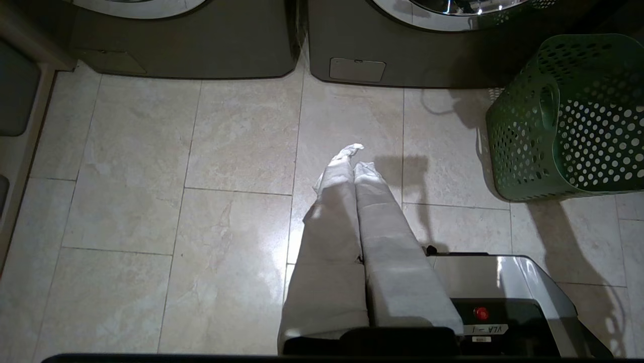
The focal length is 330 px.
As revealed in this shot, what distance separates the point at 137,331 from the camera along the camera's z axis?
94.5 cm

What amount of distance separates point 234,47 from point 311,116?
31.0 cm

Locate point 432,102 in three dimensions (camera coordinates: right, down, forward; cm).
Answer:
(36.8, -27.6, 110.0)

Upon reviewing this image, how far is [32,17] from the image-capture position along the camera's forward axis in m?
0.848

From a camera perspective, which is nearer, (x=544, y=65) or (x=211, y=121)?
(x=544, y=65)

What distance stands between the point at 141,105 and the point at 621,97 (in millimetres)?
1408

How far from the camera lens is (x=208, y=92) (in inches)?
43.58

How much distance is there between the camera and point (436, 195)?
1027mm

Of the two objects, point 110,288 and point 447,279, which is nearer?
point 447,279

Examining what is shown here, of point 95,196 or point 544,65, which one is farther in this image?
point 95,196

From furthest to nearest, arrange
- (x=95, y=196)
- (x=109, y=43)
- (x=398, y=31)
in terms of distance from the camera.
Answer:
(x=95, y=196), (x=109, y=43), (x=398, y=31)

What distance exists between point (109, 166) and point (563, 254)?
57.09 inches

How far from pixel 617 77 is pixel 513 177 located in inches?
14.28

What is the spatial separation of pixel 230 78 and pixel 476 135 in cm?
84.1

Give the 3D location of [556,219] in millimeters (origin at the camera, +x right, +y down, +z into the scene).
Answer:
(726, 110, 1011)

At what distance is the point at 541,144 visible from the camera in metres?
0.768

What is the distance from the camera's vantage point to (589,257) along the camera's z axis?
986 mm

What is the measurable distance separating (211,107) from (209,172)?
223mm

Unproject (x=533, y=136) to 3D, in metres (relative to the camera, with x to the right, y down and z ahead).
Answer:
(0.516, -0.117, 0.799)

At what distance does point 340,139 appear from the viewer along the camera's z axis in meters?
1.069

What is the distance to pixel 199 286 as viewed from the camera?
3.180 ft

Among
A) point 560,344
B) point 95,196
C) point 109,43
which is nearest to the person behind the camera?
point 560,344

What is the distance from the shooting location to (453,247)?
3.252 ft
